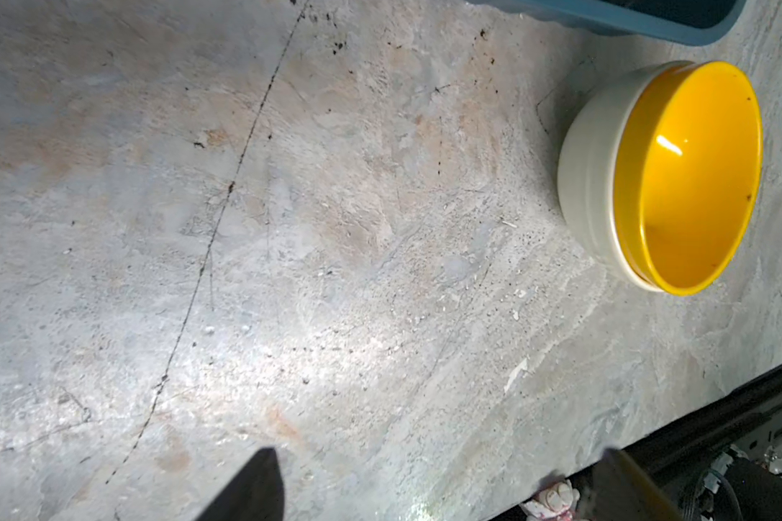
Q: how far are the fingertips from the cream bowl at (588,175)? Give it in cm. 17.6
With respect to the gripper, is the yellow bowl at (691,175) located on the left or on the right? right
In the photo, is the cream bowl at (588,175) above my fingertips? yes
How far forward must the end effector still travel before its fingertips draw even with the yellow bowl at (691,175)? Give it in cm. 20.3
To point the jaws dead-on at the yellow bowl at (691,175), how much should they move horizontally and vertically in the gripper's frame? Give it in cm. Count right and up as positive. 15.7, -3.5
